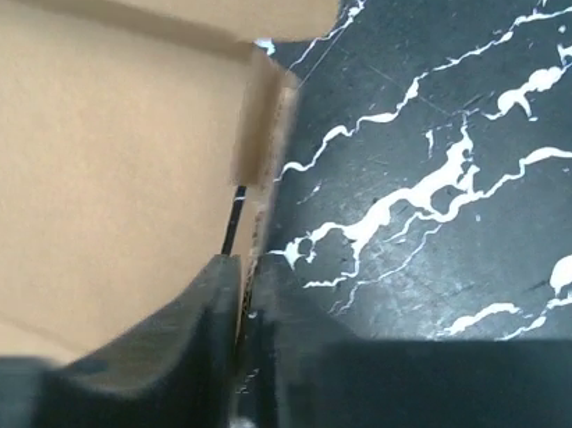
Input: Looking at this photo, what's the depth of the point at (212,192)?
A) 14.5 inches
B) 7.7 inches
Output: B
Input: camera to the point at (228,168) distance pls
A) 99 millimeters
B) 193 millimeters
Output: B
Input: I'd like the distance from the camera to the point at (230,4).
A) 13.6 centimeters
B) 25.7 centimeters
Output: A
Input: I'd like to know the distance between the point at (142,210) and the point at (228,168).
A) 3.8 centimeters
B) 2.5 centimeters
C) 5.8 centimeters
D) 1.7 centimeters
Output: A
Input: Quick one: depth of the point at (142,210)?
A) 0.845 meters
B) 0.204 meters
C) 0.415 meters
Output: B
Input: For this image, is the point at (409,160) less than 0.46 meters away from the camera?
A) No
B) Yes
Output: B
